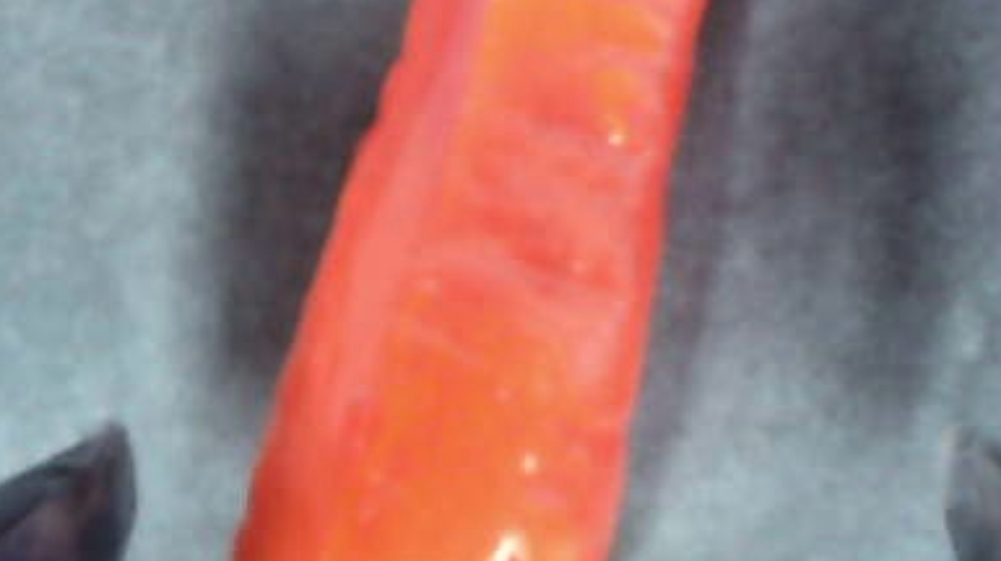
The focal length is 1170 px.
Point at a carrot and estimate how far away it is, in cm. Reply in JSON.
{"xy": [430, 523], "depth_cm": 11.2}
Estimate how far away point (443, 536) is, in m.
0.112
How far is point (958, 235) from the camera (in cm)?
13.9
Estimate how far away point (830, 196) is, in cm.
14.0
